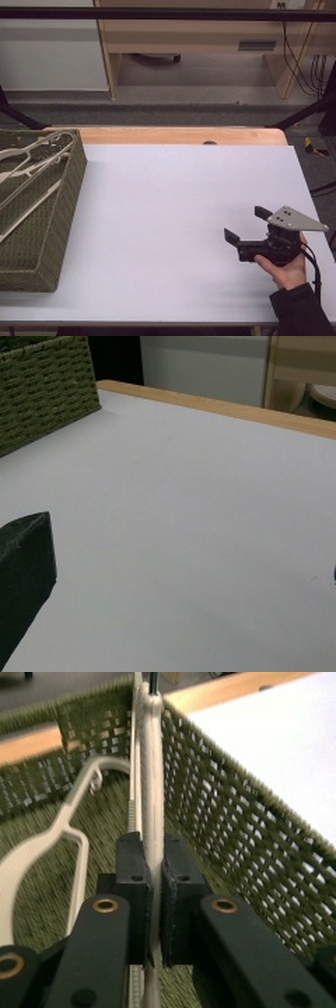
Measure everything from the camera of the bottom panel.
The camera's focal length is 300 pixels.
1. Depth of the point at [297, 784] from the viewer?
42.6 cm
2. what depth is the point at [325, 808] at
40.5 cm
3. From where this photo was taken, how far away is the point at [201, 898]?
8.0 cm
